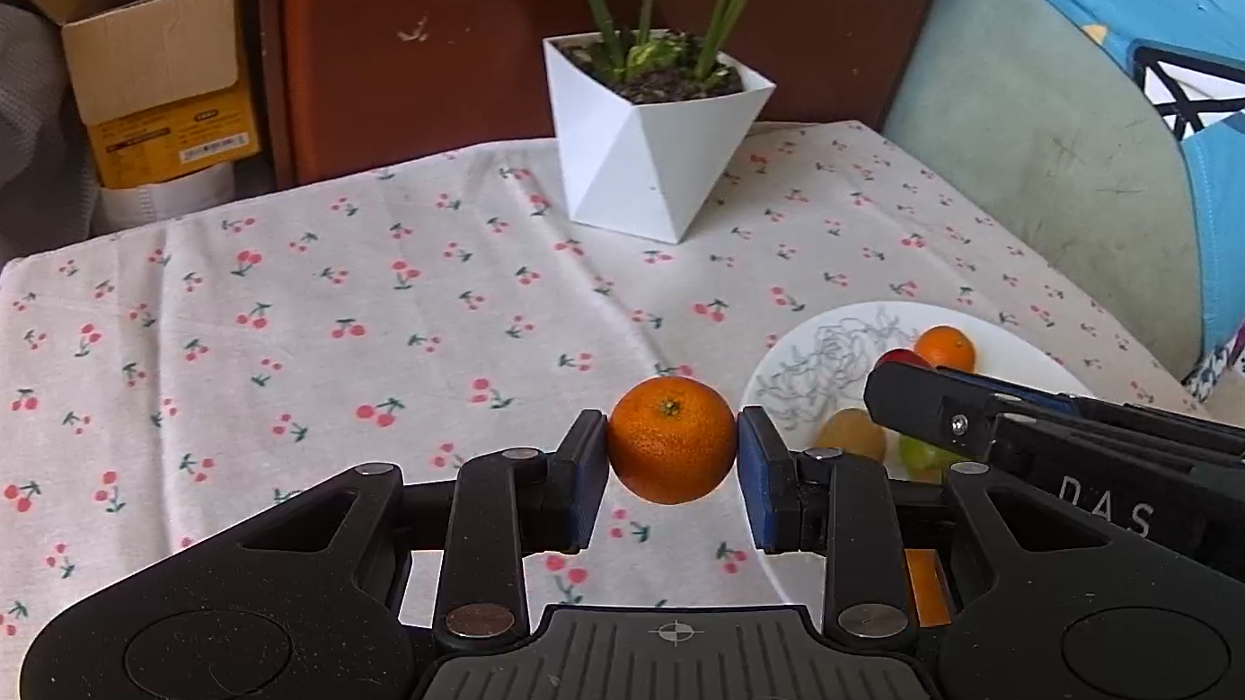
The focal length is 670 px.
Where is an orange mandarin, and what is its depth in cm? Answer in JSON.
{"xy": [672, 438], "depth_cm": 13.6}
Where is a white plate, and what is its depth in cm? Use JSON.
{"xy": [1027, 362], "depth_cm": 30.0}
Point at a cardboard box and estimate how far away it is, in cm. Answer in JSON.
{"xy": [160, 66], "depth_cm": 31.3}
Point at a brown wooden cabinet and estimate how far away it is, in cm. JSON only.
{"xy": [515, 3], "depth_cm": 30.8}
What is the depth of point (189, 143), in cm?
37.2
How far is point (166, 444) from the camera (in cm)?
18.1
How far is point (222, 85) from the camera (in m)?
0.346
